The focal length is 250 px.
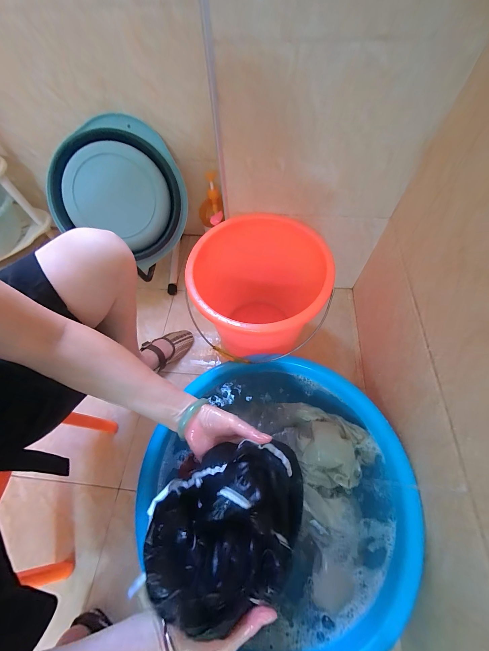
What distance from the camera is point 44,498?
24.06 inches

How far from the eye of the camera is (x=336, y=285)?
84.6 cm

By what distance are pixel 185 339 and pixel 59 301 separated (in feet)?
1.43

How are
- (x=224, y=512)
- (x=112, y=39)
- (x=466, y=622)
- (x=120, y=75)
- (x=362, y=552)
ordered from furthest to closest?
(x=120, y=75) → (x=112, y=39) → (x=362, y=552) → (x=466, y=622) → (x=224, y=512)

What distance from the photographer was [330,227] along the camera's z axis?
0.66 m

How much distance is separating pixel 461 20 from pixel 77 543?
1.17 m

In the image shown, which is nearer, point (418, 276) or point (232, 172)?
point (418, 276)

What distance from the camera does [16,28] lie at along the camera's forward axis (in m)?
0.55

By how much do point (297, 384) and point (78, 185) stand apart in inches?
30.45

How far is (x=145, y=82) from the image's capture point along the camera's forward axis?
0.61 metres

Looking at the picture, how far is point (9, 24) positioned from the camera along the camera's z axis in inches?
21.32

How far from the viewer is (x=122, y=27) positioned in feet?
1.72

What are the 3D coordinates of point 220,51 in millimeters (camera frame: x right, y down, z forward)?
(-39, -449, 411)

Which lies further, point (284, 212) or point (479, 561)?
point (284, 212)

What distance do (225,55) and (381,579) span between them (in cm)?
89.9

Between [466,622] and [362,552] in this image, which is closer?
[466,622]

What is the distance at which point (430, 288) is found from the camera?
44.2 cm

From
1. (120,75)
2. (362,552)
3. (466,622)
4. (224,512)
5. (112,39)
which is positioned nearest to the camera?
(224,512)

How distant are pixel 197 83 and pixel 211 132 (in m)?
0.10

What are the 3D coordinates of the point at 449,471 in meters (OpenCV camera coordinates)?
(0.313, 0.223, 0.384)

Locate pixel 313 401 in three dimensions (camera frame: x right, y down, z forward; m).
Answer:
(0.155, 0.171, 0.562)

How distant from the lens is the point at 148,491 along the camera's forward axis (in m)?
0.46

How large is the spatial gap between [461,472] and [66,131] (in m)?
1.20
